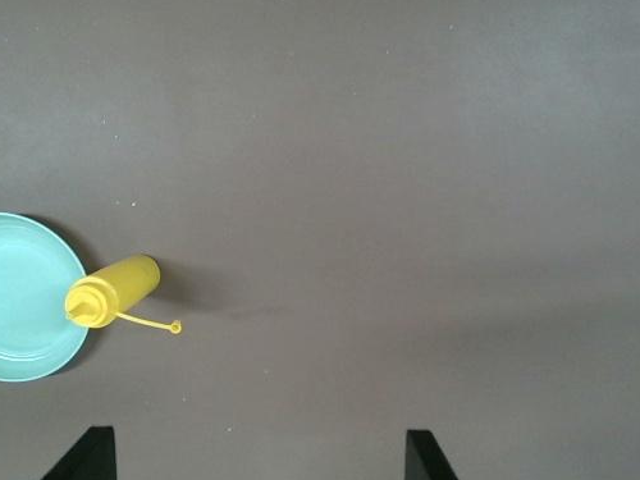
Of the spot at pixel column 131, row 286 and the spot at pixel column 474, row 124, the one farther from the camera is the spot at pixel column 474, row 124.
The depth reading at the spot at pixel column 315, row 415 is 596 millimetres.
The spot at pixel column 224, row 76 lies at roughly 541 millimetres from the camera.
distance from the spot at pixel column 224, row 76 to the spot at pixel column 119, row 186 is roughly 169 millimetres
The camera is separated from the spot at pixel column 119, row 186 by 550 millimetres.
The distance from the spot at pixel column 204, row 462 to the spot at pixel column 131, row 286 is 269 millimetres.
